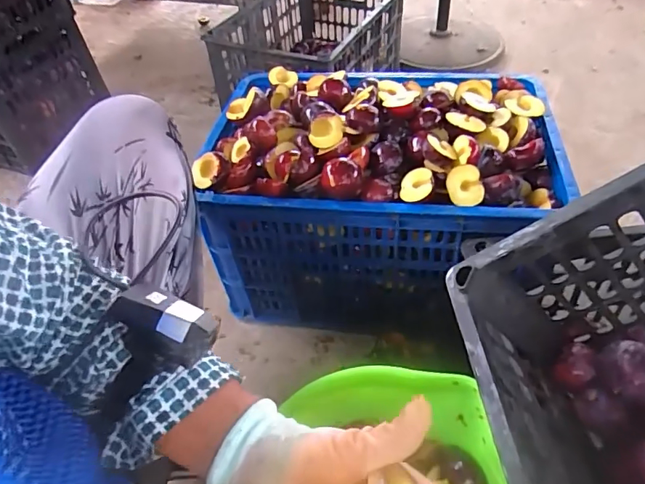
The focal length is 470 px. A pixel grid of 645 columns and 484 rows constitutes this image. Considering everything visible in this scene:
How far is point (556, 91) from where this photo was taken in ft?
4.088

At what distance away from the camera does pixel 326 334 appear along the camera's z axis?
853 mm

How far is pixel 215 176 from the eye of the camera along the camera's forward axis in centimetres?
65.8

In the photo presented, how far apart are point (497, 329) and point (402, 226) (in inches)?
8.31

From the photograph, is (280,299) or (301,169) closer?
(301,169)

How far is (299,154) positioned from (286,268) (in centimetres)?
20.4

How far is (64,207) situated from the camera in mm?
457

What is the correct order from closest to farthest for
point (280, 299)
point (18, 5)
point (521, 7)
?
point (280, 299)
point (18, 5)
point (521, 7)

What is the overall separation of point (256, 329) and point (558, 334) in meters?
0.514

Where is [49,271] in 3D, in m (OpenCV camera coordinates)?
(-0.185, 0.019, 0.324)

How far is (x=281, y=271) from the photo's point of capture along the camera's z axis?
765 millimetres

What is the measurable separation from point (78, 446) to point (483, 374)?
291 millimetres

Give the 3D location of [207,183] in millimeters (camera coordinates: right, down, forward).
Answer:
(-164, -84, 669)

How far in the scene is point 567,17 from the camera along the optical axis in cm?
161.2

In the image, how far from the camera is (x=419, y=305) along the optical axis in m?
0.774

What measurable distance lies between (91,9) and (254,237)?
1.625 meters

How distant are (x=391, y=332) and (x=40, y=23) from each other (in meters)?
1.051

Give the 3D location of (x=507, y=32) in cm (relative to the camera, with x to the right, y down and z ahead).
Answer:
(64.9, -73.7, 159.2)

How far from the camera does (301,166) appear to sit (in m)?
0.640

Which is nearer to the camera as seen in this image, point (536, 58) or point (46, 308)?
point (46, 308)

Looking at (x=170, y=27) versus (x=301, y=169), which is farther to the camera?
(x=170, y=27)

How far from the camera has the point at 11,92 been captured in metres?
1.061

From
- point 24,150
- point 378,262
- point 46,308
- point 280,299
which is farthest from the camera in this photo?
point 24,150
